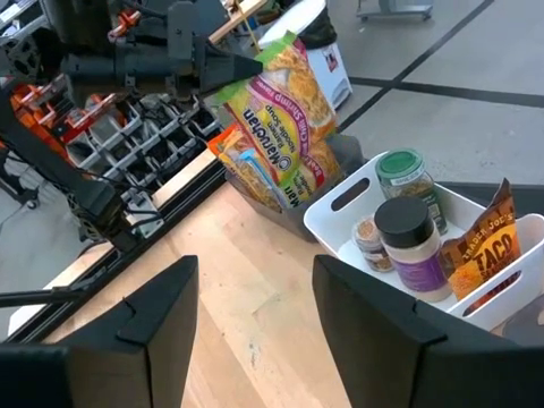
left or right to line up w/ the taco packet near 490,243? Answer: right
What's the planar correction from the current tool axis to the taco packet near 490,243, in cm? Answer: 19.8 cm to the right, 6.9 cm down
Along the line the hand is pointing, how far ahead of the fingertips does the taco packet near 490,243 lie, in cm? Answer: 15.8 cm
